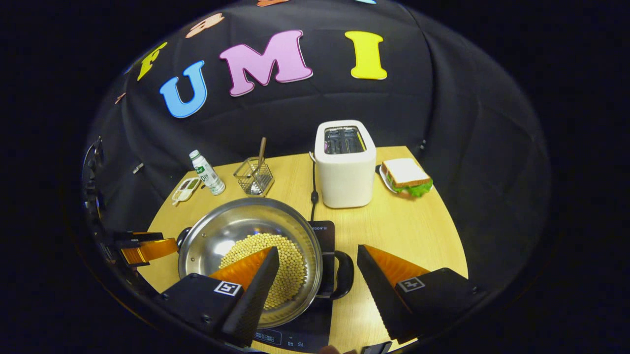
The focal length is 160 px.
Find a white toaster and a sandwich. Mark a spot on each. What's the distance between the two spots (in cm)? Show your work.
White toaster: pixel (344, 164), depth ~ 27.4 cm
Sandwich: pixel (406, 177), depth ~ 34.5 cm
Offset in the image plane ~ 17.6 cm
Depth offset = 34.5 - 27.4 = 7.1 cm
Total distance = sqrt(offset in the image plane**2 + depth offset**2) = sqrt(17.6**2 + 7.1**2) = 19.0 cm
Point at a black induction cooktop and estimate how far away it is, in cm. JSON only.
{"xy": [322, 231], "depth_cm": 28.8}
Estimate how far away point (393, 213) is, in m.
0.325
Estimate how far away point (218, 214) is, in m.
0.246
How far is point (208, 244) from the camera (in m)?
0.232
